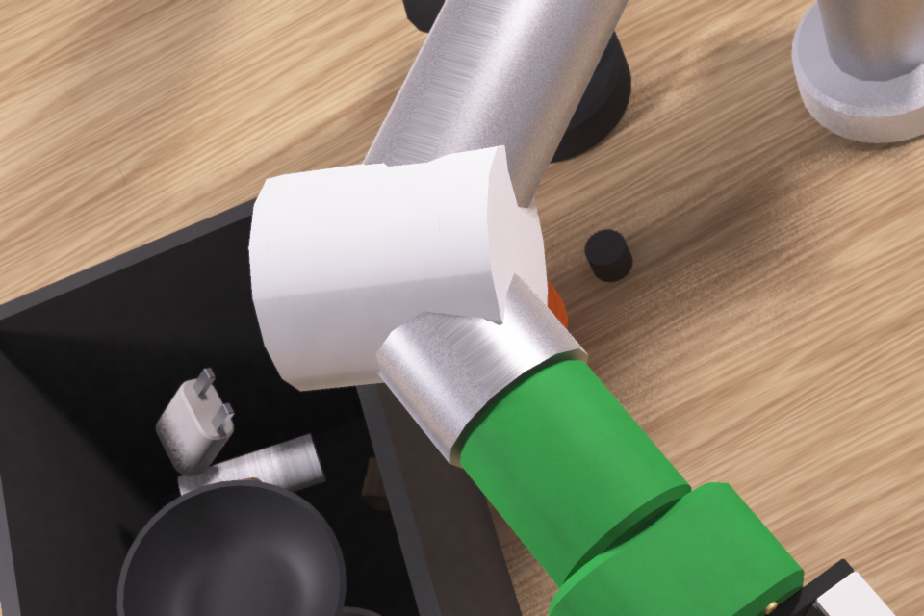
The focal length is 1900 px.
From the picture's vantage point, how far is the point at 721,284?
111.4 centimetres

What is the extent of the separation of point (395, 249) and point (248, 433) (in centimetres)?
48.1

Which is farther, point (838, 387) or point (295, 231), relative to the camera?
point (838, 387)

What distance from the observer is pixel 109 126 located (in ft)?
4.332

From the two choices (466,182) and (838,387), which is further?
(838,387)

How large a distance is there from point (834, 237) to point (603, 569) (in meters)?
0.527

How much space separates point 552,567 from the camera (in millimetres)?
644

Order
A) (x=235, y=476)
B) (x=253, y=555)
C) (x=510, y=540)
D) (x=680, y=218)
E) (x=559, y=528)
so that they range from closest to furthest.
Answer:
(x=559, y=528), (x=253, y=555), (x=235, y=476), (x=510, y=540), (x=680, y=218)

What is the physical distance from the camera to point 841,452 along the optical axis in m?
1.039

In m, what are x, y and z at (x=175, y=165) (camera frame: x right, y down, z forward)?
(-0.193, -0.097, 1.285)

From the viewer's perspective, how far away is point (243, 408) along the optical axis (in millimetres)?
1098

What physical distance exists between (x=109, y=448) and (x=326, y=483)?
12.9 centimetres

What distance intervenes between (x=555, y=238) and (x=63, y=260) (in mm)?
342

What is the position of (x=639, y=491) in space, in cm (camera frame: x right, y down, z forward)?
(5.9, 6.1, 63.3)

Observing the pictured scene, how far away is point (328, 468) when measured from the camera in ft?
3.702

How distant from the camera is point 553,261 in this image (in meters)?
1.156

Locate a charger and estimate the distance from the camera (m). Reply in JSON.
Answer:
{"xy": [195, 425], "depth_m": 0.971}

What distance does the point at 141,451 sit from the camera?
1.107 meters
